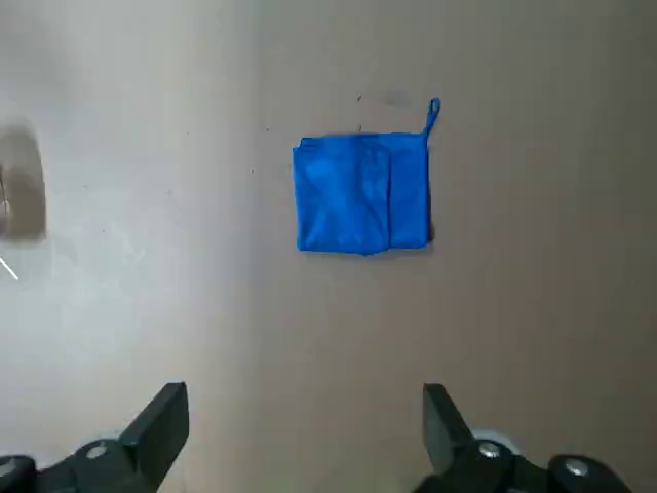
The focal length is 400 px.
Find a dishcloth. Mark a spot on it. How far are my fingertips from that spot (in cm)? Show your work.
Where the fingertips would meet: at (308, 387), depth ≈ 15.6 cm
Dishcloth: at (359, 193), depth ≈ 50.6 cm
Ahead = object depth − fingertip depth = 50.6 − 15.6 = 35.0 cm
Right of the fingertips ≈ 4.7 cm
Down from the fingertips ≈ -12.4 cm
Distance = √(ahead² + right² + down²) = √(35.0² + 4.7² + (-12.4)²) = 37.4 cm
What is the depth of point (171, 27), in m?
0.49
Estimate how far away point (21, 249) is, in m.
0.55
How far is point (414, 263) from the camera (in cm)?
53.1
